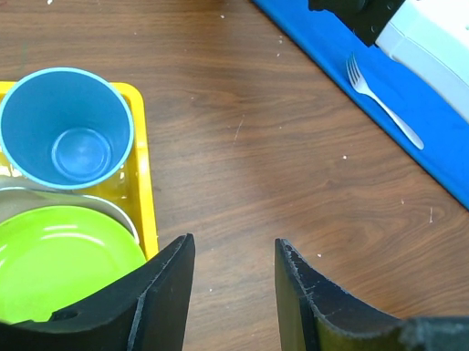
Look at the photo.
Fingertips to the fork at (359,84), what's the distance? No need to be exact.
Distance from the claw tips to the fork at (359,84) is estimated at 17 inches.
Compute the lateral displacement of the small round blue cup at (63,122) from the center of the fingertips. No need to be exact.
With respect to the gripper tips, the lateral displacement of the small round blue cup at (63,122) is 7 inches to the left.
Identify whether the green plate at (49,256) is left or right of the gripper in the image.
The green plate at (49,256) is positioned to the gripper's left.
how far forward along the gripper's pointing direction is the green plate at (49,256) relative to the finger tips
No need to be exact.
For the fingertips to be even with the green plate at (49,256), the arm must advance 3 inches.
